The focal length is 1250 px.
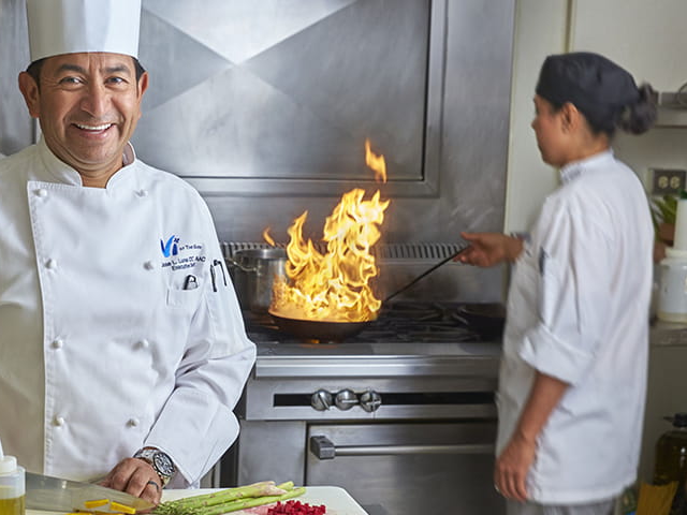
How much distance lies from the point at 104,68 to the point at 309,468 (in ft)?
4.02

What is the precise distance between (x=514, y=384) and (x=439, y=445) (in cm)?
27

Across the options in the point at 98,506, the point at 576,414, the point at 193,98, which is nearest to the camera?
the point at 98,506

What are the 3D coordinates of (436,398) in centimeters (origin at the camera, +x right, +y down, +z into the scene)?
(22, 33, 301)

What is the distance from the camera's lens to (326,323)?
298 cm

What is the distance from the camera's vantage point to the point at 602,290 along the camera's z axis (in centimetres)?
273

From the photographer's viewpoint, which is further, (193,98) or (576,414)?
(193,98)

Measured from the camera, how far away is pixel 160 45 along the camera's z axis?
131 inches

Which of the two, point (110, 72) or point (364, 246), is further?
point (364, 246)

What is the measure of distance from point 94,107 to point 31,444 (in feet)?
1.83

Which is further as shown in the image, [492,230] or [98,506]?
[492,230]

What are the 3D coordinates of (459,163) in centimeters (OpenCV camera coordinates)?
(32, -26, 355)

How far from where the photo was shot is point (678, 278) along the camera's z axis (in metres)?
3.17

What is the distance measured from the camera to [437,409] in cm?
296

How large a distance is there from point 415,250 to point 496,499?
0.79m

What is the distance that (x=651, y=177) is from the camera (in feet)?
12.2

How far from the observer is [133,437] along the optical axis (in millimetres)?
2016

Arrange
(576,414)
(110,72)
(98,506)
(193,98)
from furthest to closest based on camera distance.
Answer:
(193,98) → (576,414) → (110,72) → (98,506)

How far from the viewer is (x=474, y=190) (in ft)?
11.7

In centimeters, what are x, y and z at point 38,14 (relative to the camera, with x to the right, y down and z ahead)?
(-50, -40, 201)

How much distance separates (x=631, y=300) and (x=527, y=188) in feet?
3.05

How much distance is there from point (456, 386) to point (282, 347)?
0.42 meters

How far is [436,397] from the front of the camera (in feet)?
9.87
